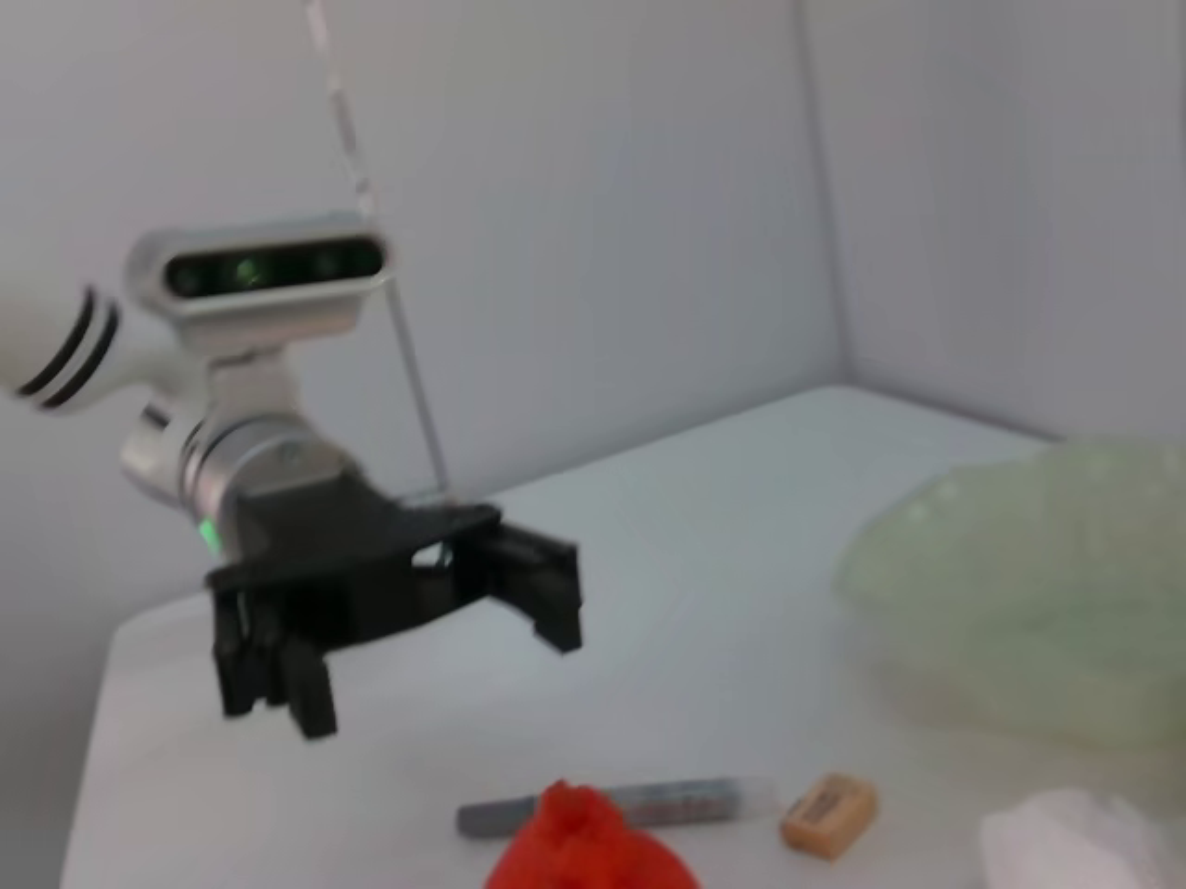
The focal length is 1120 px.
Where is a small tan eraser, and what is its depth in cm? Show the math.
Position in the image: (827, 812)
Edge pixels: (797, 850), (865, 782)
Size in the image = √((865 - 797)² + (850 - 782)²) = 96 px
True size ≈ 3.6 cm
Depth = focal length × true size / size in the image = 1120 × 3.6 / 96 = 42.0 cm
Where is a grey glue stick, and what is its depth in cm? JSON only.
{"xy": [640, 802], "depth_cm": 43.7}
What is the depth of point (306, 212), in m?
0.82
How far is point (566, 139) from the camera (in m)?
0.87
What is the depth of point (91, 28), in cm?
75.2
